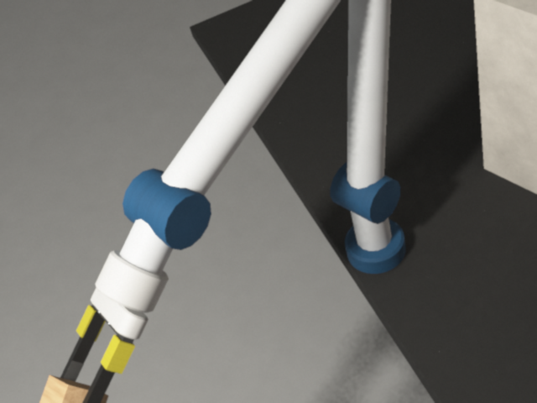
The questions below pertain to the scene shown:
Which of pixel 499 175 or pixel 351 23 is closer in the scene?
pixel 351 23

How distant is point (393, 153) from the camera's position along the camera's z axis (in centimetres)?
161.4

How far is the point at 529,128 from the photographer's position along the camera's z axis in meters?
1.398

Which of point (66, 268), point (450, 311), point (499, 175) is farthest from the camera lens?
point (66, 268)

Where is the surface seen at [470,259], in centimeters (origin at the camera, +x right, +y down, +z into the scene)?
(30.5, 8.8, 142.6)

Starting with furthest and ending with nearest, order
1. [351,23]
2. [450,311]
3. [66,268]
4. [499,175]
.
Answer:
[66,268]
[499,175]
[450,311]
[351,23]

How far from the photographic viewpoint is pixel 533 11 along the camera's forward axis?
4.098ft

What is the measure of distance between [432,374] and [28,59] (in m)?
2.222

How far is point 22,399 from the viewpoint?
2.190 m

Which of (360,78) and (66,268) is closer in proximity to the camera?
(360,78)

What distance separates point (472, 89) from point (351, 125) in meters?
0.477

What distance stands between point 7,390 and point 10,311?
0.785ft

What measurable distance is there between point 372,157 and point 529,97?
25.1cm

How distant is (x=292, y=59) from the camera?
3.584ft

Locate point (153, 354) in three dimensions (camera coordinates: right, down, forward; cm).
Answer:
(-26.7, 35.7, 220.0)

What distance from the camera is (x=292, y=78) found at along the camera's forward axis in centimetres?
180.8

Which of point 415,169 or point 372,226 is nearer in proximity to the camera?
point 372,226

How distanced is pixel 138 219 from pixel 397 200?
45.3cm

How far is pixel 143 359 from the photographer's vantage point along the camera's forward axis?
2.196 meters

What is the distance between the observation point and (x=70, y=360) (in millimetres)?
1123

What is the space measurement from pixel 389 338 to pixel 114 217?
33.69 inches

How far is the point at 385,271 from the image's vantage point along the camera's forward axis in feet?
4.717

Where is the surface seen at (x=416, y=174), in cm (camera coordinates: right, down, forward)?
(24.6, -4.5, 156.9)
